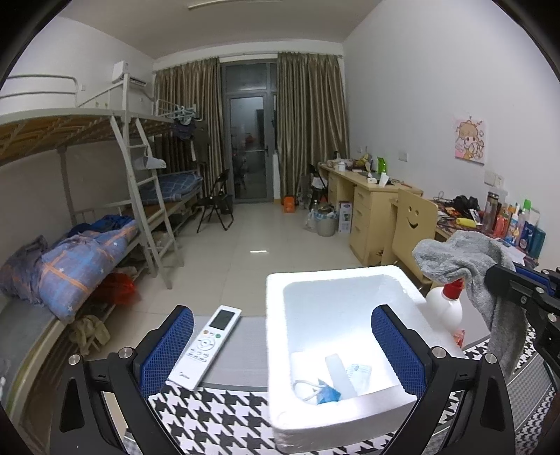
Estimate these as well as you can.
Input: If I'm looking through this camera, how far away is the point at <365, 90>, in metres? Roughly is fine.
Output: 2.26 metres.
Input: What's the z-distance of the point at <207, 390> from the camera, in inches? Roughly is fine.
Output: 10 inches.
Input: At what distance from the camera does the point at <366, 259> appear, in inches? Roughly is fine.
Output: 71 inches.
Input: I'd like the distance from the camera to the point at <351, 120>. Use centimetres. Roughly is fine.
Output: 294 centimetres.
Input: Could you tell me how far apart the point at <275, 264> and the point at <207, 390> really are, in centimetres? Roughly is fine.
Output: 172 centimetres.
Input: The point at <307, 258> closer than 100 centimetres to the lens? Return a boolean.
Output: False
